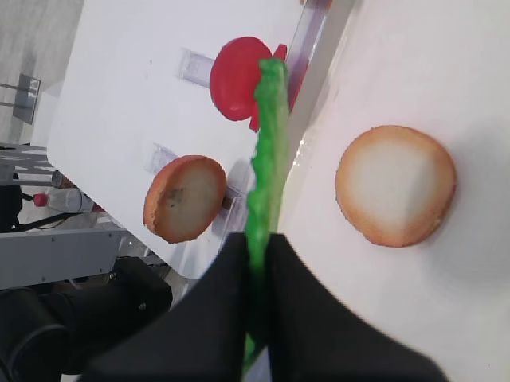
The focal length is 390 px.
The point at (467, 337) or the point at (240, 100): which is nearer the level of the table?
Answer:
point at (467, 337)
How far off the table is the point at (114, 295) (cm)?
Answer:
4.0
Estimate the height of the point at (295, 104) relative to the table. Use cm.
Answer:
2.5
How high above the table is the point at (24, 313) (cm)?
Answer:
14.8
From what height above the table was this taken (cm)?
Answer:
33.9
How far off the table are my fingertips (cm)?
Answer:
23.8
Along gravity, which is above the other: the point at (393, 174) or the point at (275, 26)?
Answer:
point at (393, 174)
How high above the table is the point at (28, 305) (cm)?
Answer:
14.1
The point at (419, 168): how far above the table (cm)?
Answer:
2.0
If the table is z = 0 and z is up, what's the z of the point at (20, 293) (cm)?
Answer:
14.0
